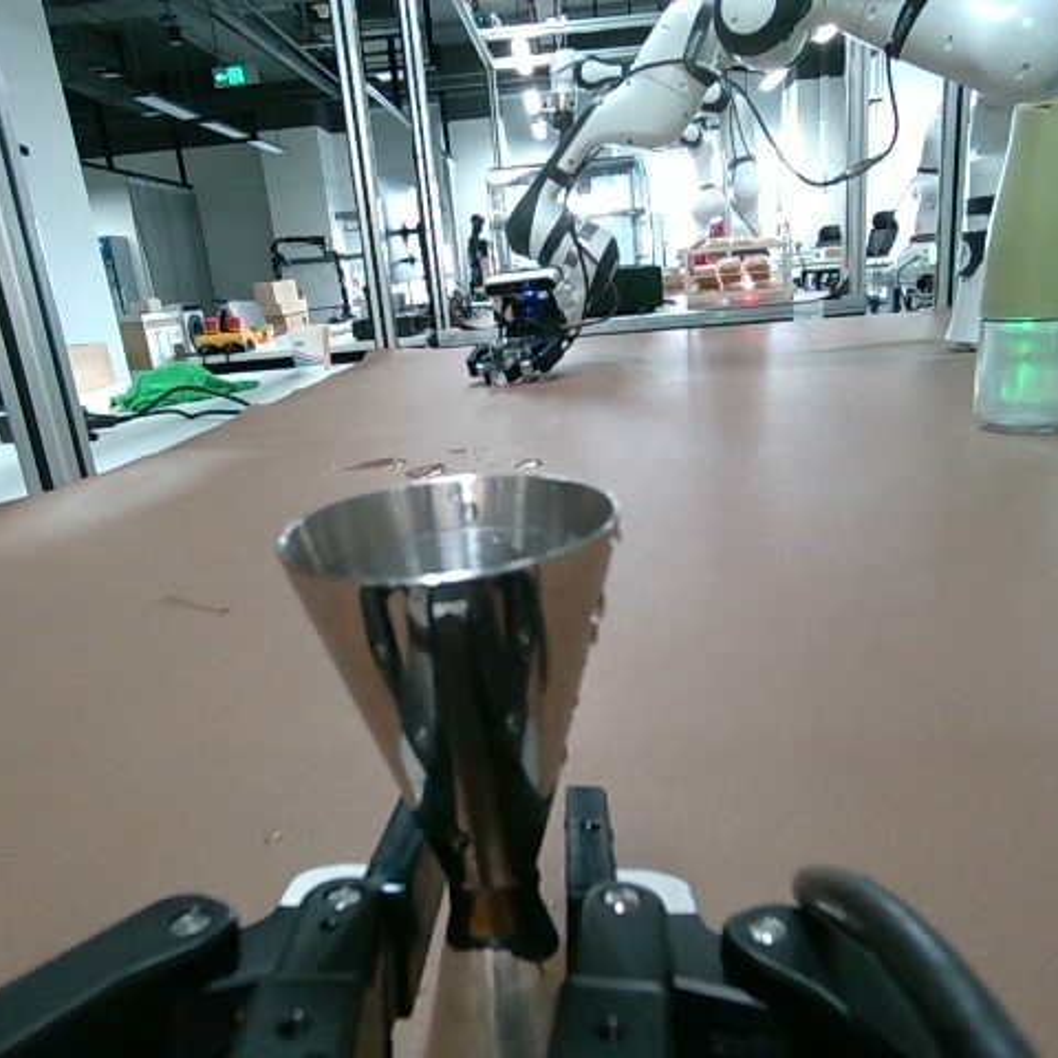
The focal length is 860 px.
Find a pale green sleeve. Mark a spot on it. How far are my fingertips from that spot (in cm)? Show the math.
Where the fingertips would meet: at (499, 861), depth ≈ 16.4 cm
Pale green sleeve: at (1034, 243), depth ≈ 61.0 cm
Forward = object depth - fingertip depth = 61.0 - 16.4 = 44.6 cm
Right of the fingertips ≈ 35.7 cm
Down from the fingertips ≈ -27.5 cm
Distance = √(forward² + right² + down²) = √(44.6² + 35.7² + (-27.5)²) = 63.4 cm
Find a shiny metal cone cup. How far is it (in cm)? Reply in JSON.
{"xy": [448, 596], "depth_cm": 9.9}
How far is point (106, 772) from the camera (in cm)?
28.7
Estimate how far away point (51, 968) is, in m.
0.10
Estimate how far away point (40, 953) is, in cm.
20.9
